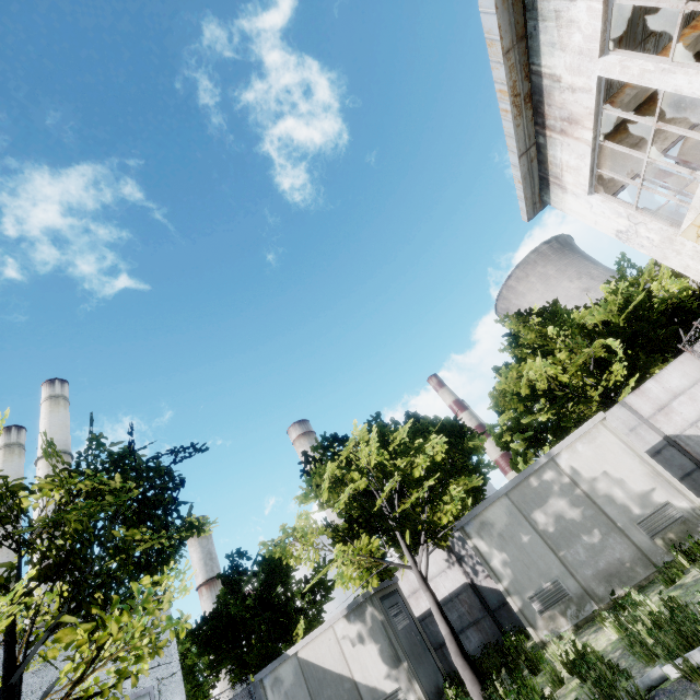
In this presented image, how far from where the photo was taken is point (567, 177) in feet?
35.2

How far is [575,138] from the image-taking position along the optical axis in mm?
9336

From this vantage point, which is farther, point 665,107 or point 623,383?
point 623,383

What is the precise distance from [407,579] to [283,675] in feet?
18.2

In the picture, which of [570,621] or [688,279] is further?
[688,279]

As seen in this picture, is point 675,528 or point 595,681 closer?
point 595,681

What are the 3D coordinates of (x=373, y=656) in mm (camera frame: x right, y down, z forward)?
(726, 9478, 10812)

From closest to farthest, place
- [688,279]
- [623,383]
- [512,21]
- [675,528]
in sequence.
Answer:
[512,21] < [675,528] < [623,383] < [688,279]

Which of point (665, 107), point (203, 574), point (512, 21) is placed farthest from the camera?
point (203, 574)

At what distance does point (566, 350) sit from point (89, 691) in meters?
18.8

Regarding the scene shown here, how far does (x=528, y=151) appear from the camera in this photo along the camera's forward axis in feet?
35.7

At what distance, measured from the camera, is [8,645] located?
22.9 ft

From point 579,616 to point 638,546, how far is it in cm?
232

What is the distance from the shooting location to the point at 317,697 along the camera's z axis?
11.2m

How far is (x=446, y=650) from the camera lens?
42.8 ft

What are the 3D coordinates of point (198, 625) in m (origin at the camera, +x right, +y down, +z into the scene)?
(-8.04, 14.60, 18.58)

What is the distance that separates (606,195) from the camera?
33.7ft

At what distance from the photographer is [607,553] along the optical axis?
356 inches

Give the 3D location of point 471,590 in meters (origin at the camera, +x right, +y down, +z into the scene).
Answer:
(4.64, 9.13, 13.30)

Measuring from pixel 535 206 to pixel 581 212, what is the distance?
5.88ft

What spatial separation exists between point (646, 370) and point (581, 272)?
245ft

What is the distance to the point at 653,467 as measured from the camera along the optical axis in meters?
9.20

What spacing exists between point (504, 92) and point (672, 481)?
1097 centimetres
